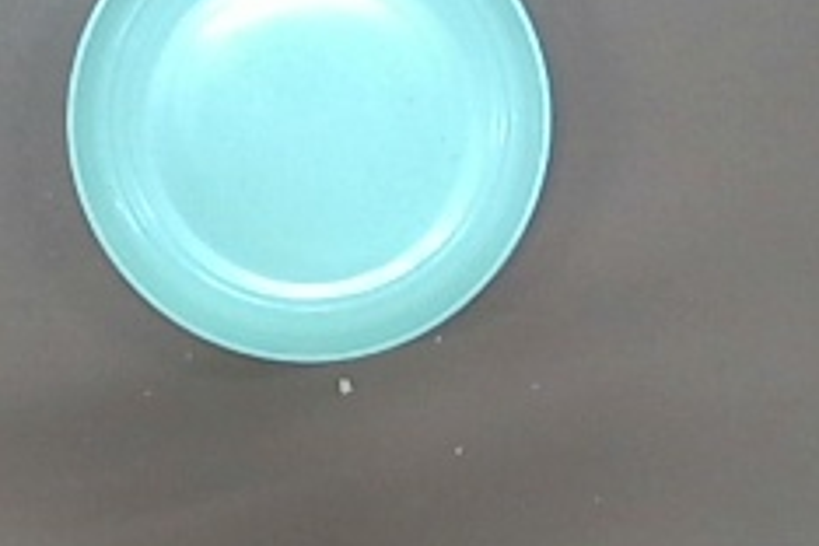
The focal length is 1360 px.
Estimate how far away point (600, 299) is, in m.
0.593
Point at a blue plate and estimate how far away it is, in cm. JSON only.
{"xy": [309, 82], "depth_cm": 57.3}
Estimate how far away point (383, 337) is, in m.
0.578
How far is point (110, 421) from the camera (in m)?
0.603
